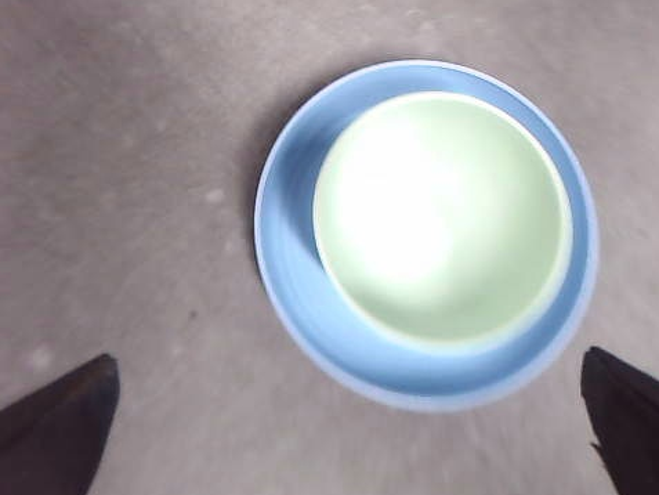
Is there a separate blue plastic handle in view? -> no
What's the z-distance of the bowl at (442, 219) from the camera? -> That's 38.3cm.
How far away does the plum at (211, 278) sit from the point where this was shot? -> I don't see a plum.
